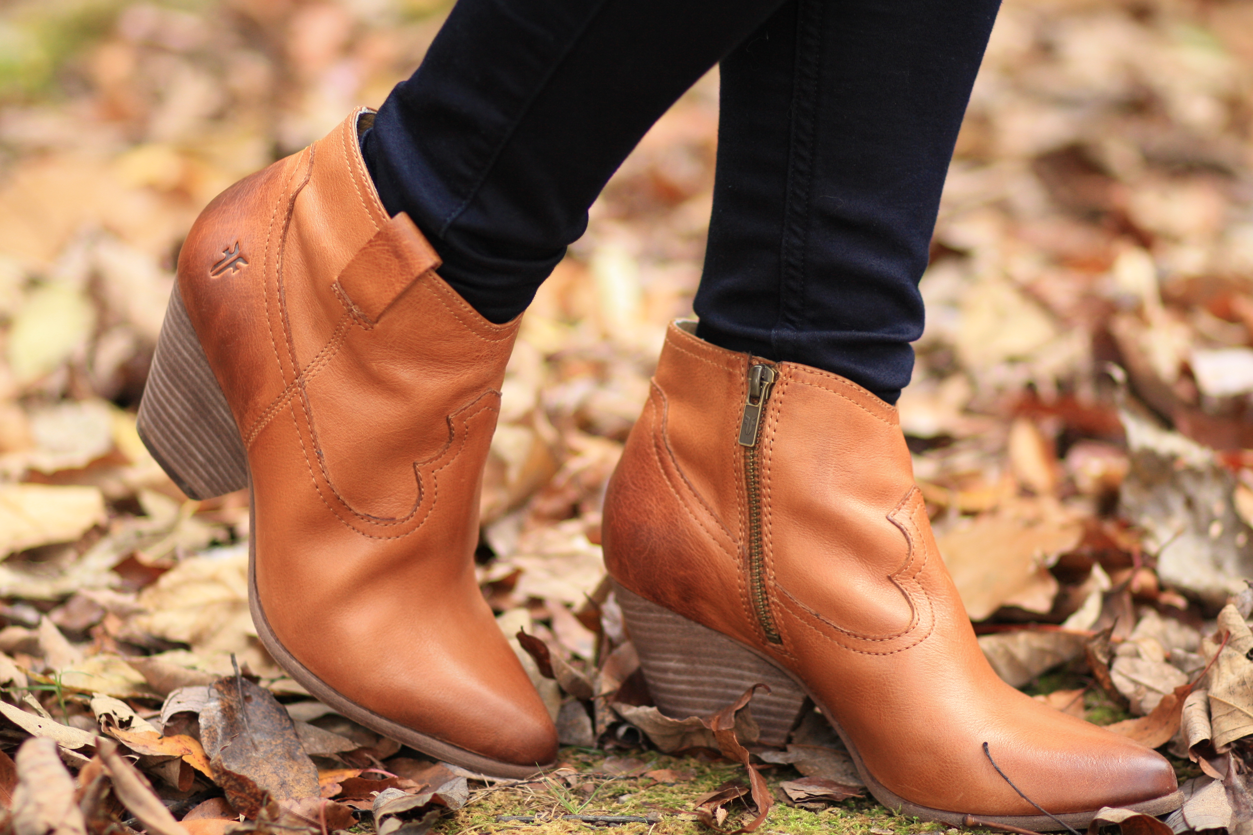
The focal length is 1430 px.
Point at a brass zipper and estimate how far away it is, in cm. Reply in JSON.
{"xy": [754, 494], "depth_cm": 61.2}
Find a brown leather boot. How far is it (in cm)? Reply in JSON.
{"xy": [350, 451], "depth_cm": 58.2}
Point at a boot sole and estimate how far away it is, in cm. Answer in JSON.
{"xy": [223, 467], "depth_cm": 63.6}
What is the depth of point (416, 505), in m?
0.595
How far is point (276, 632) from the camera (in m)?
0.597
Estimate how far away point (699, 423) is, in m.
0.627
